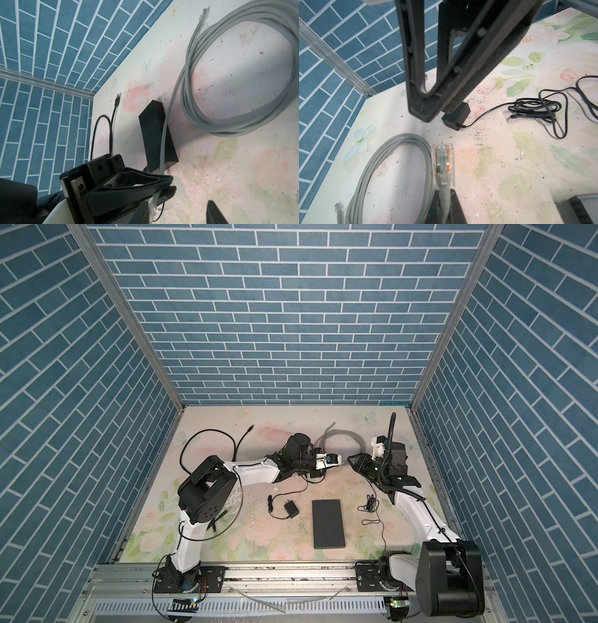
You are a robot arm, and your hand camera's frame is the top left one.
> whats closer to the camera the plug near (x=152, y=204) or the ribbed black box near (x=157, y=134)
Going with the plug.
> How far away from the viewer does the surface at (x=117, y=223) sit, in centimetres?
Its depth is about 13.4cm.
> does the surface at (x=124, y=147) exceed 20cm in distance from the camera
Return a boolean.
true
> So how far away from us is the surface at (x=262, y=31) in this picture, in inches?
Its depth is about 7.6in.
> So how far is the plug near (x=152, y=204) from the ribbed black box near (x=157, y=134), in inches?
roughly 7.1in
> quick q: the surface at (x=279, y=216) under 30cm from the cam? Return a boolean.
true
